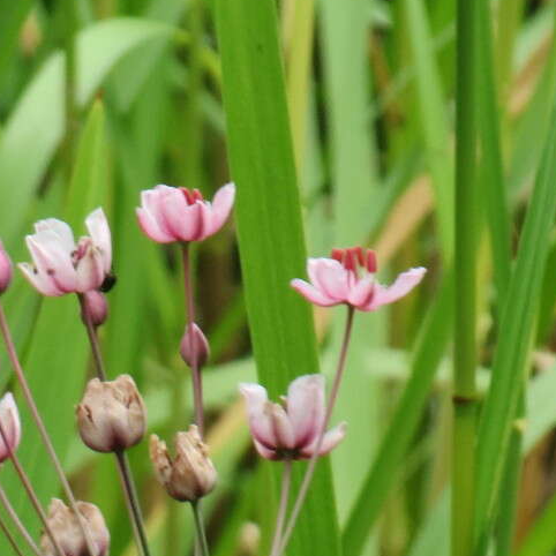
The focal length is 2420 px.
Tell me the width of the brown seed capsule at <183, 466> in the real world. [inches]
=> The brown seed capsule at <183, 466>: about 0.4 in.
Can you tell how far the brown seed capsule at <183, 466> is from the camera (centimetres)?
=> Roughly 41.1 cm.
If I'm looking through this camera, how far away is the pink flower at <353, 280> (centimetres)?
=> 43.5 cm.
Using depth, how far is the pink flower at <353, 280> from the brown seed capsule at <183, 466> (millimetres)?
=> Straight line: 51 mm.
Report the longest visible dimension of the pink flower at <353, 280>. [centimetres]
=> Probably 2.3 cm.
